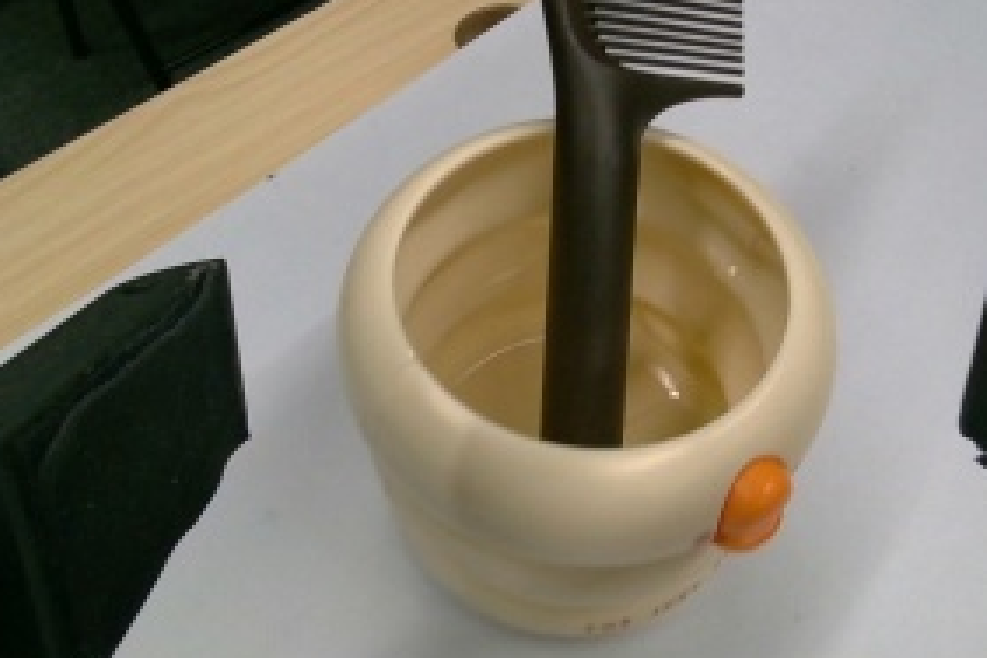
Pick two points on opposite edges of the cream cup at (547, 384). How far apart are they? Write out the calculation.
True size ≈ 9.4 cm
Opposite edges: (373, 452), (820, 278)
Apparent size = √((820 - 373)² + (452 - 278)²) = 480 px
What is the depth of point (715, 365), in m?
0.212
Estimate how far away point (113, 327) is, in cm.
7.7
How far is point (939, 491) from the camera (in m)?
0.228
